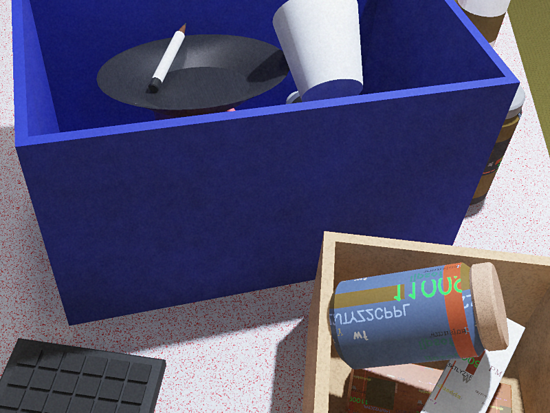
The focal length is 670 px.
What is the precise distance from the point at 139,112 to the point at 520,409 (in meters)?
0.501

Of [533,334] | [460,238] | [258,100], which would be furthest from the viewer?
[258,100]

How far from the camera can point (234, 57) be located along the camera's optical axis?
25.92 inches

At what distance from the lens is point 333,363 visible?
23.45 inches

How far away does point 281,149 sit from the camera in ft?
1.681

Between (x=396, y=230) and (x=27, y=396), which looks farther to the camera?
(x=396, y=230)

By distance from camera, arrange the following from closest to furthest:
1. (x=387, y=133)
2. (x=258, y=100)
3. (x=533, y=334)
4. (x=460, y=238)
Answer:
(x=387, y=133)
(x=533, y=334)
(x=460, y=238)
(x=258, y=100)

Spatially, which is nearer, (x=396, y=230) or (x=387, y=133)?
(x=387, y=133)

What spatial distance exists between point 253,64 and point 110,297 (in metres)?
0.254

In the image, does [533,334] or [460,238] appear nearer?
[533,334]

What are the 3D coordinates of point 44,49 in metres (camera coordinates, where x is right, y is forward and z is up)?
(-0.233, 0.678, 0.159)

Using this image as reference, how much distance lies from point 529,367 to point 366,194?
0.204m

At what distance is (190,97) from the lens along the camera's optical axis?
0.600 meters

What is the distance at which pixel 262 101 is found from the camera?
0.806 meters

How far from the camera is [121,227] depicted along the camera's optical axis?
52.9 centimetres

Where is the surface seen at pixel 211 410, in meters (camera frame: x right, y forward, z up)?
(-0.053, 0.562, -0.171)

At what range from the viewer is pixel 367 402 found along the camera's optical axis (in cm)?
53.6

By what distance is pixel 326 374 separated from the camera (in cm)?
45.8

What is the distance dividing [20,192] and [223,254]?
0.261 metres

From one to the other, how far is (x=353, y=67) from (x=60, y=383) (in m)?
0.357

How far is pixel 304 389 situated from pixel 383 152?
20.8 centimetres

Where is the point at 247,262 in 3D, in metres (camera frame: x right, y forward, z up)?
(-0.025, 0.609, -0.051)

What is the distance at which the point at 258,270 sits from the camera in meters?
0.623
